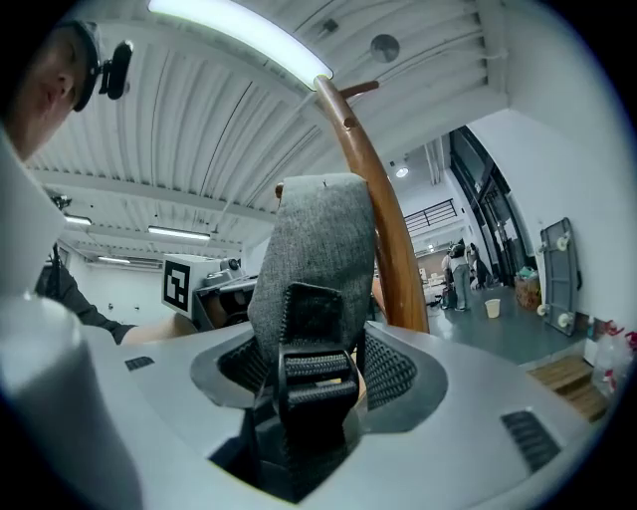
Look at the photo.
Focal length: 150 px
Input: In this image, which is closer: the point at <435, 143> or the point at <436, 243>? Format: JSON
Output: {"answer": "point at <435, 143>"}
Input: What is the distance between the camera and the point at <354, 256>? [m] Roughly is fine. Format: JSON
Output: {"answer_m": 0.1}
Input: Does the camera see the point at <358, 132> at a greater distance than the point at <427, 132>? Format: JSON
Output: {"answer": false}
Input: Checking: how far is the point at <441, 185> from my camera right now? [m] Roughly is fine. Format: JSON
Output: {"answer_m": 4.3}
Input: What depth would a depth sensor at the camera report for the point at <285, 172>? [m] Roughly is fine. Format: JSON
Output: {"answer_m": 1.9}
